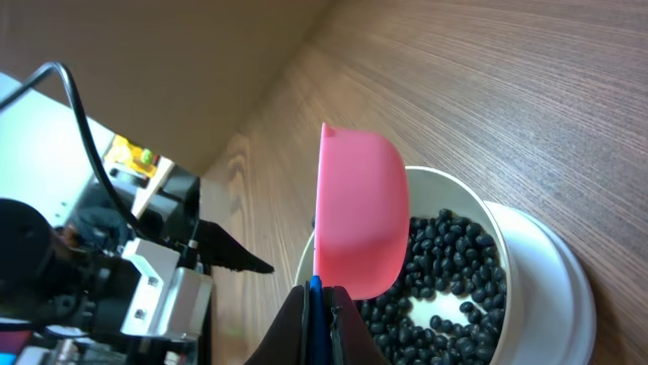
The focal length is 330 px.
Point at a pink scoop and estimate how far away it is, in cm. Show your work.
Position in the image: (362, 196)
Endpoints: (316, 210), (408, 215)
Size in the image = sqrt((408 - 316)^2 + (215 - 210)^2) = 92 px
Actual size: about 3.4 cm
Distance = focal length * actual size / size in the image = 330 * 3.4 / 92 = 12.2 cm
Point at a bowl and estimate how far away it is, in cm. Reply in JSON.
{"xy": [439, 192], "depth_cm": 23.9}
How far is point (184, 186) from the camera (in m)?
2.454
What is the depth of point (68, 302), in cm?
22.8
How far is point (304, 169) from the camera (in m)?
0.551
